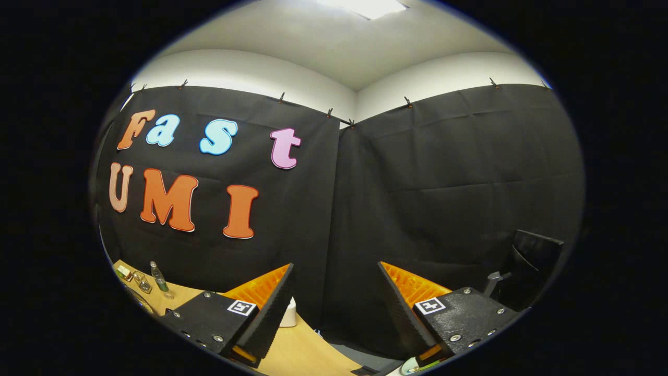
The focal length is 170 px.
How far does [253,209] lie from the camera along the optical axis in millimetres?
669

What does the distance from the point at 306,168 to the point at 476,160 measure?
79.4cm

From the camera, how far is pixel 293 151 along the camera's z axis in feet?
2.619

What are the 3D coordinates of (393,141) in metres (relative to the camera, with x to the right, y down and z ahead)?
(0.294, -0.285, 0.763)

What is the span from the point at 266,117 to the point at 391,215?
0.823 metres

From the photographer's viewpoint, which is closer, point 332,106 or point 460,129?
point 460,129

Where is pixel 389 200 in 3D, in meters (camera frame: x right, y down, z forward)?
(0.253, 0.046, 0.740)

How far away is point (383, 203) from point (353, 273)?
44.0cm

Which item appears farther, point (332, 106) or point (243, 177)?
point (332, 106)

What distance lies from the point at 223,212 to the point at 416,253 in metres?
0.836

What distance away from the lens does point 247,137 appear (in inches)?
26.09

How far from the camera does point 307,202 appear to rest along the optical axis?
82.6cm

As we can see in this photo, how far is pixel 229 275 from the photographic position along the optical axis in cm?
57.1

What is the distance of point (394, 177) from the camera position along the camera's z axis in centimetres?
73.7

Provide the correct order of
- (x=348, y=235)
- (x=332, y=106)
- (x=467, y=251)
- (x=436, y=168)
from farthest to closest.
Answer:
(x=332, y=106) > (x=348, y=235) > (x=436, y=168) > (x=467, y=251)

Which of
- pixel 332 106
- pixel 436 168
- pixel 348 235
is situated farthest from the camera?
pixel 332 106

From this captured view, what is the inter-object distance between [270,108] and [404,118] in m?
0.710

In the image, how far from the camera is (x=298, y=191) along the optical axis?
0.803 m

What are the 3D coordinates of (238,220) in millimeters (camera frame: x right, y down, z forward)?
(-420, 141, 625)

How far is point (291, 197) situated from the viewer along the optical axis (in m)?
0.779

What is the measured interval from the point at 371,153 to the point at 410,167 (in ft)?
0.836

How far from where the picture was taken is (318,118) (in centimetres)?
91.5
